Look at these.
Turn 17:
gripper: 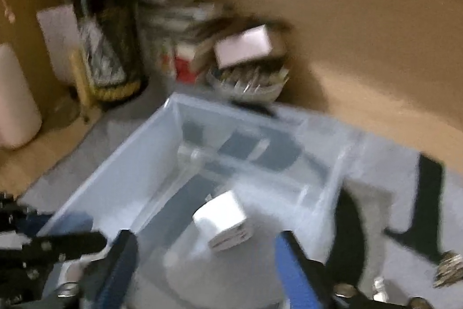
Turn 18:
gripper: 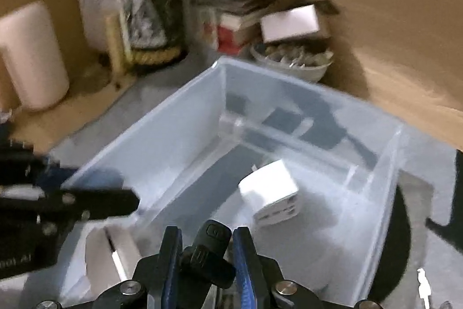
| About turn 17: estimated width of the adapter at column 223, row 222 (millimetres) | 35 |
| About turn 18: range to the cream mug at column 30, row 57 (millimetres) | 281 |
